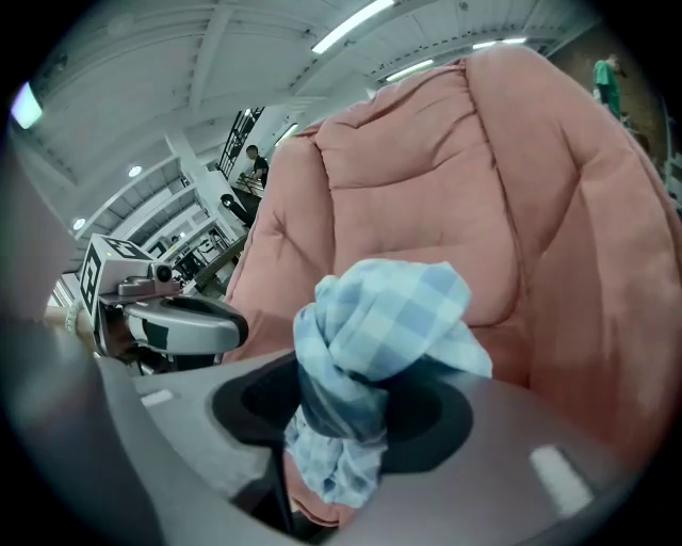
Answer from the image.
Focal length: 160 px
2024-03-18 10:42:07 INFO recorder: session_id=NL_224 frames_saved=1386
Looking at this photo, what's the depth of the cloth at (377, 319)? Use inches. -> 2.7
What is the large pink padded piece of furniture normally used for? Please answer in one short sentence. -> It is normally used for sitting on.
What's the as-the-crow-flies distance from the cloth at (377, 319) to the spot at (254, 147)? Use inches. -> 136.8
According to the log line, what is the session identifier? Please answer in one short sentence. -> The session identifier is NL_224.
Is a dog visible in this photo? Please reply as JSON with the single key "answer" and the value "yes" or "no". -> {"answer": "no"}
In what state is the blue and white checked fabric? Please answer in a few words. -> Crumpled and bunched up
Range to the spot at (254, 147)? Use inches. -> 86.5
